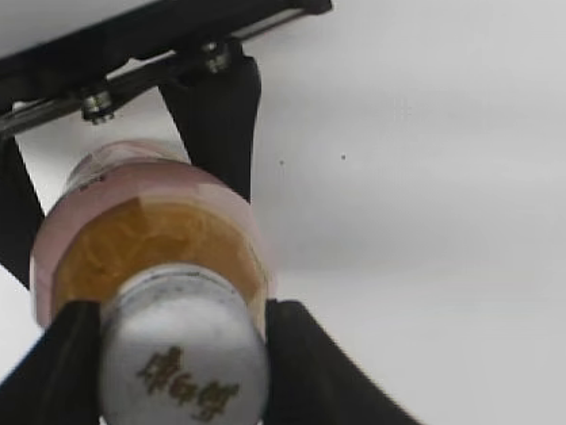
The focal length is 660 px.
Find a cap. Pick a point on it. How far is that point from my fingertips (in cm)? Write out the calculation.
Where the fingertips would meet: pixel (185, 352), depth ≈ 12.1 cm
Cap: pixel (183, 383), depth ≈ 9.9 cm
Forward = object depth - fingertip depth = 9.9 - 12.1 = -2.2 cm
Right of the fingertips ≈ 0.0 cm
Down from the fingertips ≈ 0.0 cm
Total distance = √(forward² + right² + down²) = √((-2.2)² + 0.0² + 0.0²) = 2.2 cm
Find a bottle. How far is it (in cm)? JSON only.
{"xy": [148, 237], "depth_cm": 13.2}
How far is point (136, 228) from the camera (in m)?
0.134
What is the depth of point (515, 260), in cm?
34.8
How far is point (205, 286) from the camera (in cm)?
10.6
